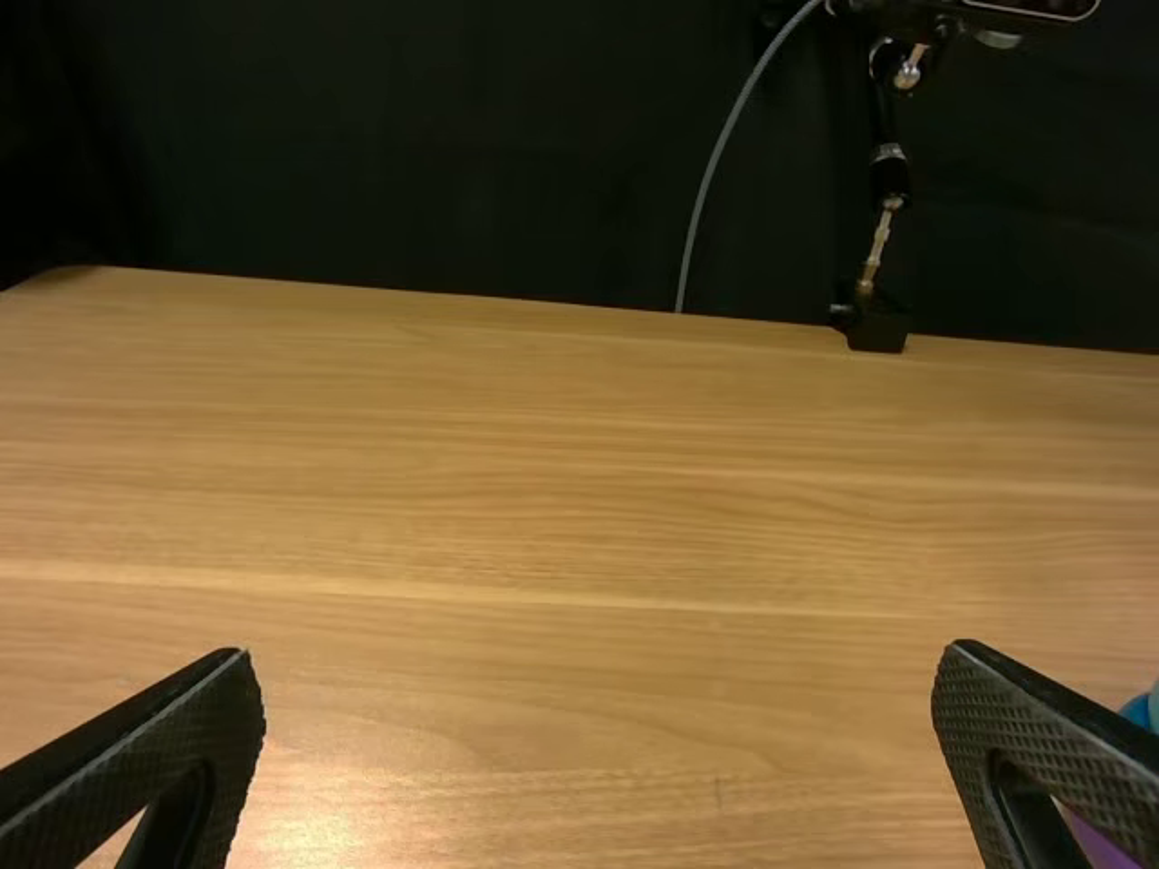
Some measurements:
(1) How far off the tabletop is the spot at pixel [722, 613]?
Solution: approx. 0.0 cm
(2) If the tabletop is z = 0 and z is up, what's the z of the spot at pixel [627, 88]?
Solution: approx. 16.4 cm
